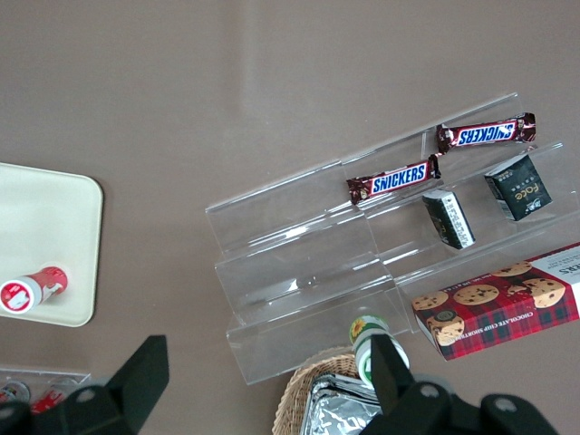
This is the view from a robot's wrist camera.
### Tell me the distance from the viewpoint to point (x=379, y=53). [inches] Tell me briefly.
Point (x=379, y=53) lies at roughly 22 inches from the camera.

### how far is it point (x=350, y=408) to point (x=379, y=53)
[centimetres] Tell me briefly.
The estimated distance from point (x=379, y=53) to point (x=350, y=408) is 54 centimetres.

